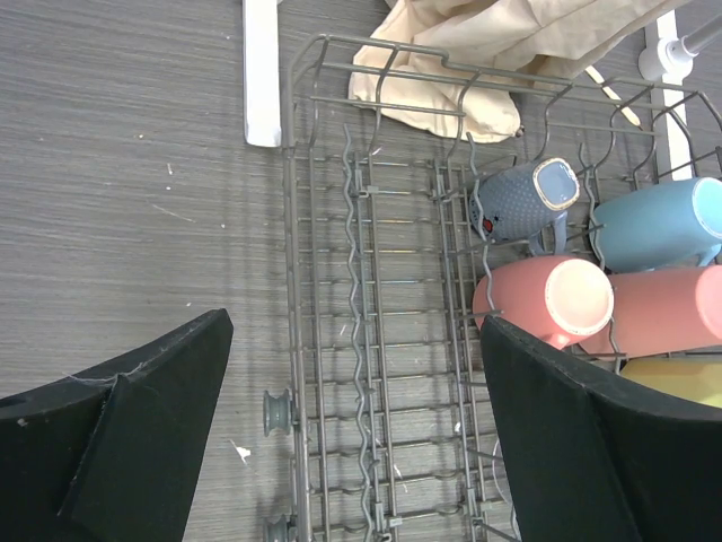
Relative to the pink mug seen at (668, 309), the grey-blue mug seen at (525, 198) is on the left in the image.
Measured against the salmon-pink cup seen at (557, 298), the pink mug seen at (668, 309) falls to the right in the image.
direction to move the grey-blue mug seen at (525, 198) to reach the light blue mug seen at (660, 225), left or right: right
